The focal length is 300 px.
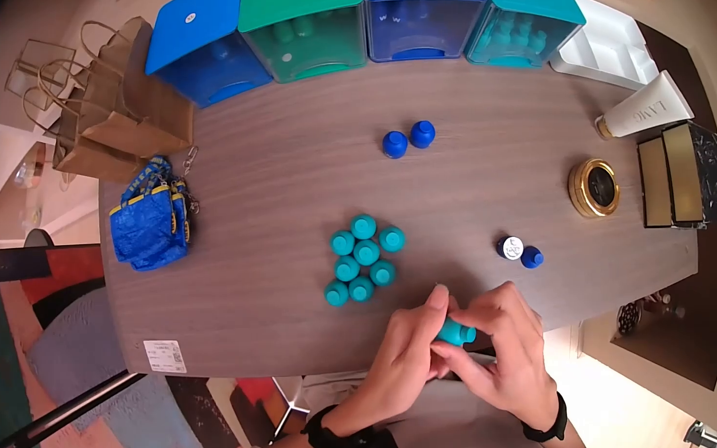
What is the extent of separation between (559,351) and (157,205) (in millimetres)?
1339

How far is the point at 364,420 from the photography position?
221 mm

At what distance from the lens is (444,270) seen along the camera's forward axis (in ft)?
1.04

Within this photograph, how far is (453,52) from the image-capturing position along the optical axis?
31.6cm

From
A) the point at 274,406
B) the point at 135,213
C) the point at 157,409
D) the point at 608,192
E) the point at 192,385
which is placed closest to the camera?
the point at 608,192

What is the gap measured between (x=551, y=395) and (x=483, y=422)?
14.0 centimetres

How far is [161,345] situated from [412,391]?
0.36 m

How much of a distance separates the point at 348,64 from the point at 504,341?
0.33 metres

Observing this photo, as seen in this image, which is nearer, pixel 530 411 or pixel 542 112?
pixel 530 411

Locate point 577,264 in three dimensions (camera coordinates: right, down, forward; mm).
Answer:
(274, 46, 300)

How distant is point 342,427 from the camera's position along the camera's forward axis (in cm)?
23.0

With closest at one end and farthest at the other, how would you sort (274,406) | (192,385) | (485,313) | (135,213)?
(485,313), (135,213), (192,385), (274,406)

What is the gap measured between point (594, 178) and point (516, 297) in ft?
0.69

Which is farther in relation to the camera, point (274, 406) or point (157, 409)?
point (274, 406)

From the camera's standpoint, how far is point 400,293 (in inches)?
12.59

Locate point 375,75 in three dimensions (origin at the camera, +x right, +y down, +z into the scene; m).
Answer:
(0.017, -0.181, 0.331)

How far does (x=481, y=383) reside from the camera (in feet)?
0.69

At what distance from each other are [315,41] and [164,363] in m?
0.49

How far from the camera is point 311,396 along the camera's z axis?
42.9cm

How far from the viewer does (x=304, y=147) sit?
332mm

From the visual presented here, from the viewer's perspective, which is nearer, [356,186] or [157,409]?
[356,186]

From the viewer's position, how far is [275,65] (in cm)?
33.6

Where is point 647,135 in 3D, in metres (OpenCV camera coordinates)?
(0.427, -0.151, 0.274)
